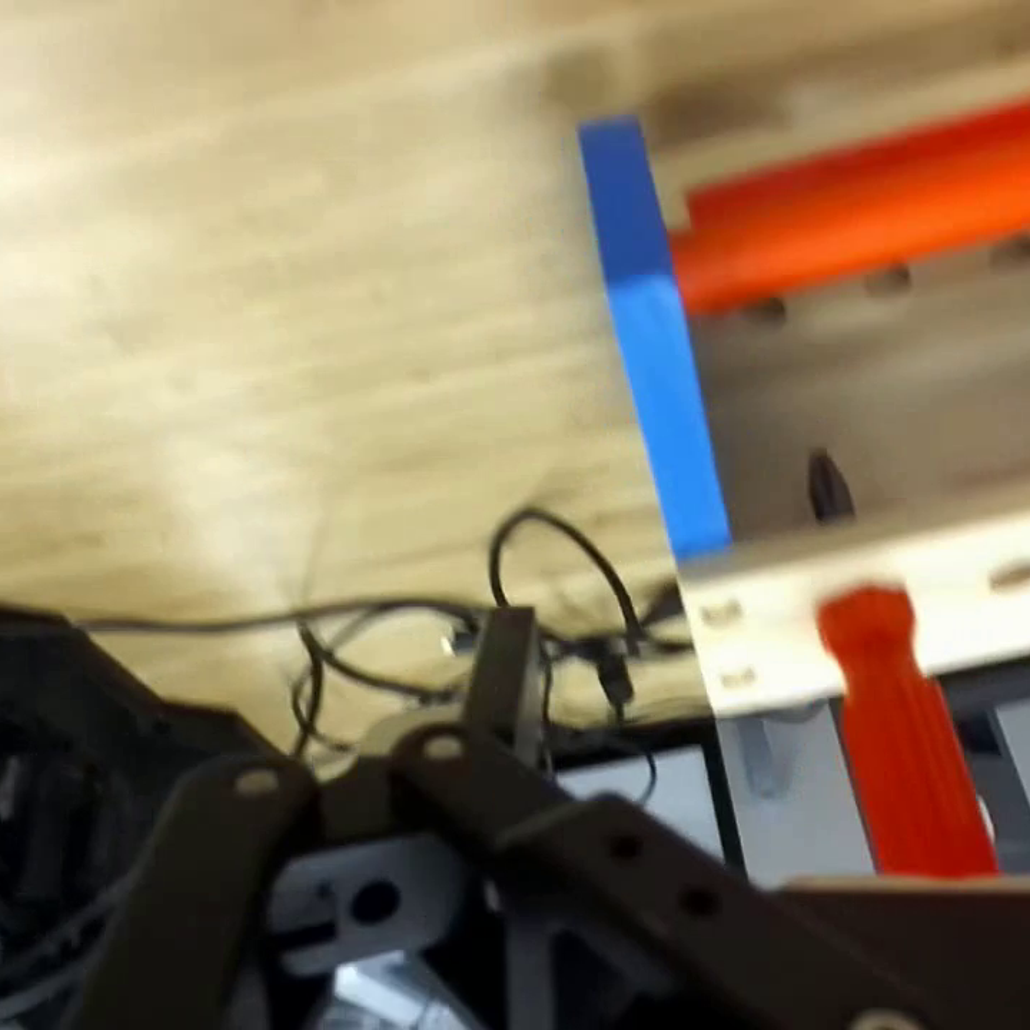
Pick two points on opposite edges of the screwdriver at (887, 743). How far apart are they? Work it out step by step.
True size ~ 2.6 cm
Edge pixels: (847, 757), (953, 723)
Size in the image = sqrt((953 - 847)**2 + (757 - 723)**2) = 111 px
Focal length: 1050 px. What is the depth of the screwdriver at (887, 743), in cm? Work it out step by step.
Depth = focal length * true size / size in the image = 1050 * 2.6 / 111 = 24.6 cm
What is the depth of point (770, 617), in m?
0.26
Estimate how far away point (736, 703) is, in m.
0.29
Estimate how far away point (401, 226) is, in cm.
30.4
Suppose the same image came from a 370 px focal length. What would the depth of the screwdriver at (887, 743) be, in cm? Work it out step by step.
Depth = focal length * true size / size in the image = 370 * 2.6 / 111 = 8.7 cm
